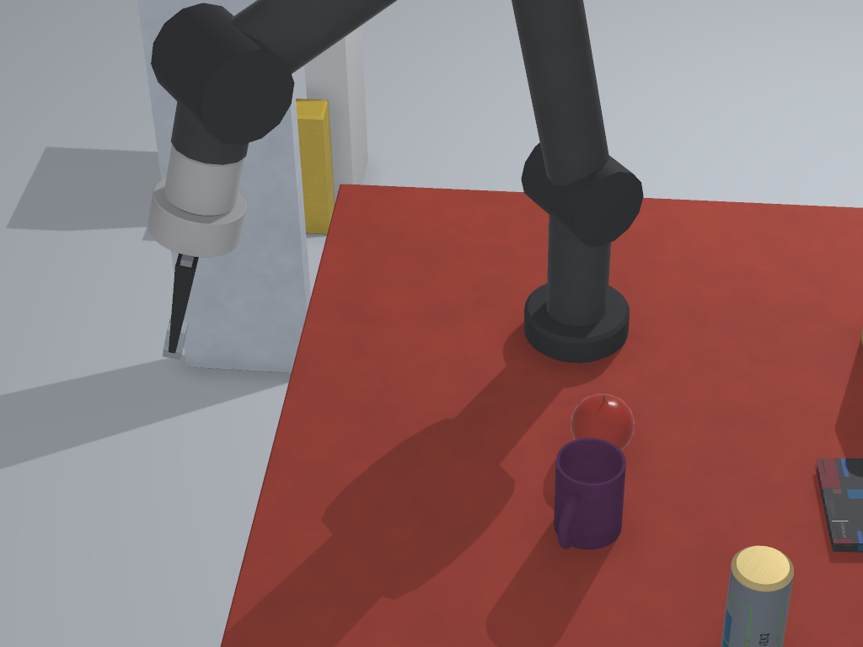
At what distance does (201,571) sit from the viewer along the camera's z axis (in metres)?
2.577

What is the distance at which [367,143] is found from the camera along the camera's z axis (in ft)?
11.278

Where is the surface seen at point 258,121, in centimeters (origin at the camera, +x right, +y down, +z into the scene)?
(-14.6, -17.0, 152.3)

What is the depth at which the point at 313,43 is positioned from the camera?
1533 millimetres

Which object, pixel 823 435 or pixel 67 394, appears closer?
pixel 823 435

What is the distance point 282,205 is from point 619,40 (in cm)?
125.7

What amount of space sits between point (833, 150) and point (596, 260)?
1.619 meters

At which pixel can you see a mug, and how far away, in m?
(589, 494), 1.694 m

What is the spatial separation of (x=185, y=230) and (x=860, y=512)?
2.327ft

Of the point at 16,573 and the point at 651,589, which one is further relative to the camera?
the point at 16,573

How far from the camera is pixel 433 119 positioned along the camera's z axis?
3501 mm

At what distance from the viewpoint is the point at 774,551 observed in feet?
5.085

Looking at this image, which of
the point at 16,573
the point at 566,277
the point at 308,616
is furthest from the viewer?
the point at 16,573

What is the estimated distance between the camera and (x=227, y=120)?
1.506 metres

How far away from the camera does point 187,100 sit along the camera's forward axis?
59.13 inches

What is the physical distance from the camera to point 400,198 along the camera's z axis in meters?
2.207

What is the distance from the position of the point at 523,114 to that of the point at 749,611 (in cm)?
207.4

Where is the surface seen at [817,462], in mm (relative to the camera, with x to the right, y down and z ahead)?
(388, 139, 1814)
